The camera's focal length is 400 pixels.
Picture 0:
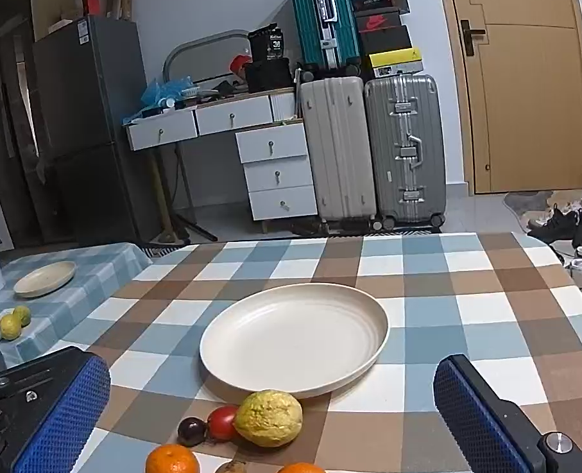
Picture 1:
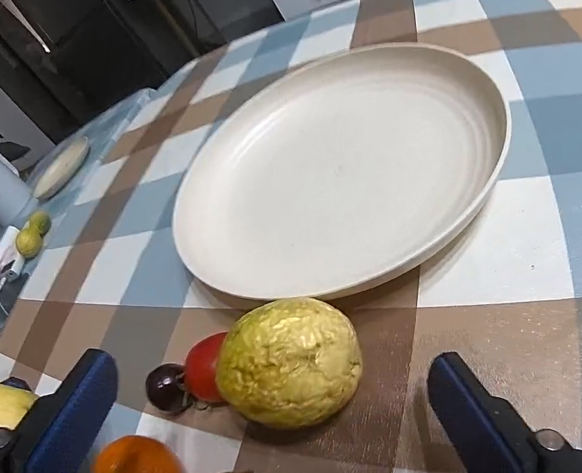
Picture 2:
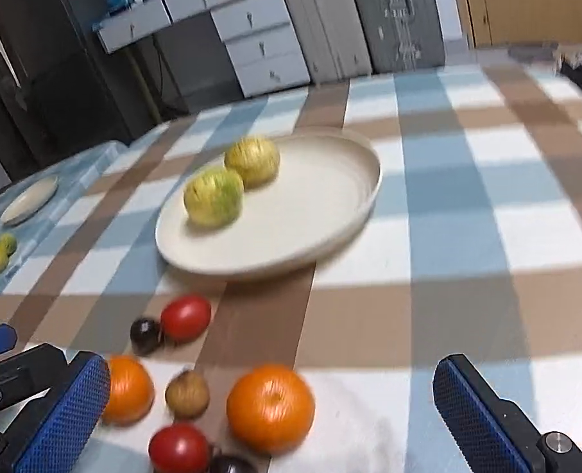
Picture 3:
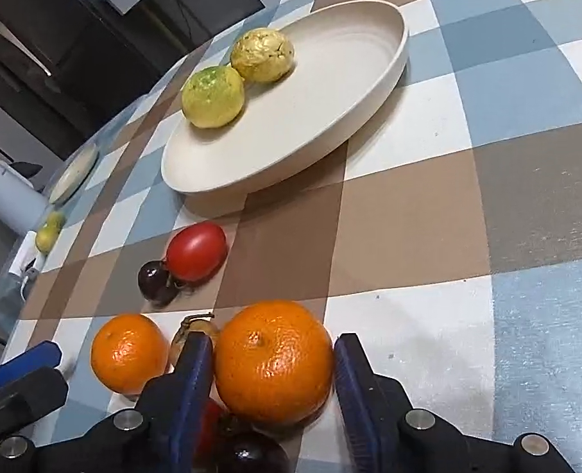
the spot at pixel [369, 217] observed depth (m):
0.17
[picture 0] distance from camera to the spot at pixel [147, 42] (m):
2.30
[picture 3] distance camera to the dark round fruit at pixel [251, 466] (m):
0.11
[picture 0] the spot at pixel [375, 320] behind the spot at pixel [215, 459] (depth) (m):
0.14
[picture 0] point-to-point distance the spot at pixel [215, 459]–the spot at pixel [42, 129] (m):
2.65
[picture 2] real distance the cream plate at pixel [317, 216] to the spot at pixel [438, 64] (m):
1.66
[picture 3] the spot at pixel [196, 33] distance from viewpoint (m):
2.15
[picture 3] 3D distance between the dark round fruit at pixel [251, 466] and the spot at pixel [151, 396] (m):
0.05
